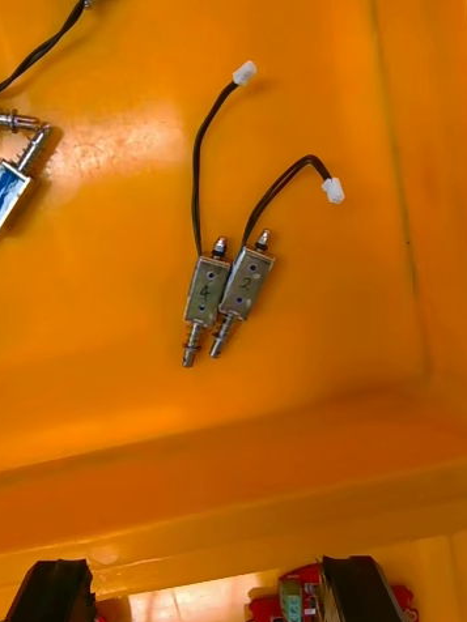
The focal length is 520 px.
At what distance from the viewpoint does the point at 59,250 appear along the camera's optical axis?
0.231 meters

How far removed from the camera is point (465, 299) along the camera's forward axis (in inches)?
7.81

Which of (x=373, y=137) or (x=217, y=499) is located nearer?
(x=217, y=499)

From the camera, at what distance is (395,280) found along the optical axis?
0.780 feet

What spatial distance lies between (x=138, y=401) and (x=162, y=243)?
7.7 cm

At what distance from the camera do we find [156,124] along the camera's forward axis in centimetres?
22.2

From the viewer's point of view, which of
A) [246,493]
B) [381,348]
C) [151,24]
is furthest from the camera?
[381,348]

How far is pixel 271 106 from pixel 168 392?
13.7 centimetres

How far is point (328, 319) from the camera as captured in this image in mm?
240

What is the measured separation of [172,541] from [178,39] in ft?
0.661

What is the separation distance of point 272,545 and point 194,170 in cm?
15.6

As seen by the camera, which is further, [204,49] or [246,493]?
[204,49]

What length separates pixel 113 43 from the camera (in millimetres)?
215

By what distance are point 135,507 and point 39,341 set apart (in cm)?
9.1

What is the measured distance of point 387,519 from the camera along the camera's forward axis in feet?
0.623

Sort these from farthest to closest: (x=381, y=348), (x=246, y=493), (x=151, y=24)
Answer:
(x=381, y=348), (x=151, y=24), (x=246, y=493)

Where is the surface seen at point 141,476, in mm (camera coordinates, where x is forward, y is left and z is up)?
(222, 40, -73)

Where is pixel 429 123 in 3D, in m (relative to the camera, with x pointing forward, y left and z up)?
(0.194, -0.072, 0.069)

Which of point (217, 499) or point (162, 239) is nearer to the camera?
point (217, 499)

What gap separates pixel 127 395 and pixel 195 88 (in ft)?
0.465

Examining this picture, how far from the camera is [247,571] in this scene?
193 mm

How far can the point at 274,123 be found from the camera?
0.223 metres

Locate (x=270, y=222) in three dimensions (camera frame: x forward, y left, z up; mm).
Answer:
(231, -16, 39)
